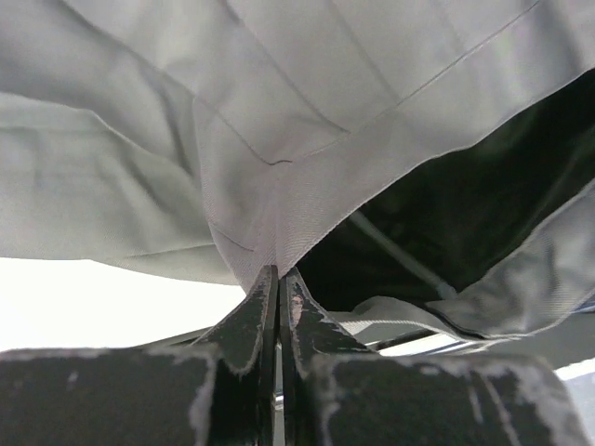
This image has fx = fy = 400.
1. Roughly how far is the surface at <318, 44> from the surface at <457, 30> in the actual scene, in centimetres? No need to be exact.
about 8 centimetres
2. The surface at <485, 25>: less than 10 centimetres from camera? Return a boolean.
false
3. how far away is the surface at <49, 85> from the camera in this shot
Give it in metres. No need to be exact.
about 0.21 metres
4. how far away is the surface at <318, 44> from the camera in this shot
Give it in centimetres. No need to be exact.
about 23 centimetres
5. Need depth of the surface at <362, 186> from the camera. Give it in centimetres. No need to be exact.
about 20 centimetres
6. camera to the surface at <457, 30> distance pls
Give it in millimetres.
about 219 millimetres
